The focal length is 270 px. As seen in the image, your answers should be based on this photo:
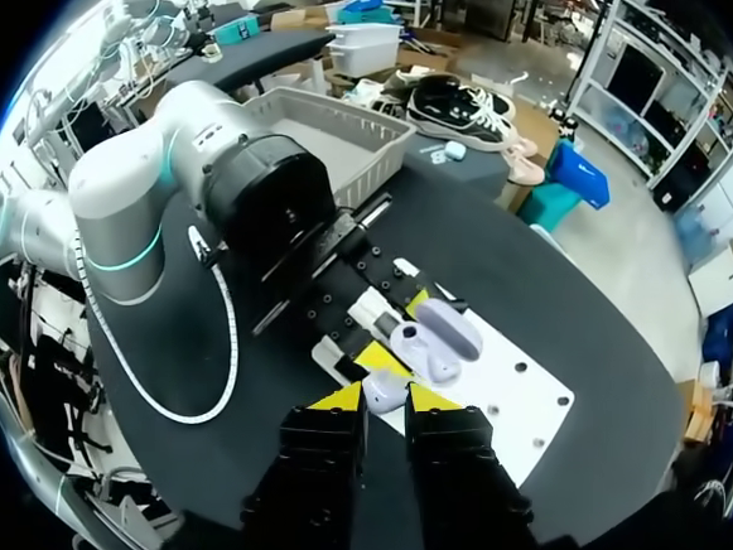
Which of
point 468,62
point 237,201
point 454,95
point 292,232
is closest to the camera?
point 237,201

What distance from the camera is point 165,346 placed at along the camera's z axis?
0.996 feet

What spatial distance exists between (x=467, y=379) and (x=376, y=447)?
126 millimetres

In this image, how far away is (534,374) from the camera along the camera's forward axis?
25.4 cm

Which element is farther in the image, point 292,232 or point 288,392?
point 288,392

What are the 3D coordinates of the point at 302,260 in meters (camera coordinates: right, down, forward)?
(-0.043, -0.010, 0.173)

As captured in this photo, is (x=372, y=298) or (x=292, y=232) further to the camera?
(x=372, y=298)

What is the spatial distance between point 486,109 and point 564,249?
1.044m

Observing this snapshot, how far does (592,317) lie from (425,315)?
32.5cm

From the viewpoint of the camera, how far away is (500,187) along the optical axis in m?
0.632

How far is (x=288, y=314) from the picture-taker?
0.313 meters

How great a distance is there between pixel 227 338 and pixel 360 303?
7.09 inches

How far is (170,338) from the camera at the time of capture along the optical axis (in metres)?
0.308

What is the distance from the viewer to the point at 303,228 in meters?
0.167

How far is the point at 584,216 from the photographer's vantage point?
1262 millimetres

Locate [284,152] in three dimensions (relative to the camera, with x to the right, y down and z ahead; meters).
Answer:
(-0.040, -0.060, 0.115)

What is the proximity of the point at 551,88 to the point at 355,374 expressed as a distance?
3.672m

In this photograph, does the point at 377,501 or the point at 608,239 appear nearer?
the point at 377,501

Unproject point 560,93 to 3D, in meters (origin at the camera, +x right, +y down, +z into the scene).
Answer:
(2.246, -2.221, 1.975)

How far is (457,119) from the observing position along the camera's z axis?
53.8 centimetres

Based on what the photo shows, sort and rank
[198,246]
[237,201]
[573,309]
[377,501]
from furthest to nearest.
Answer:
[573,309] → [377,501] → [198,246] → [237,201]

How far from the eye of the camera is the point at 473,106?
53.5cm

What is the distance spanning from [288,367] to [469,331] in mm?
224
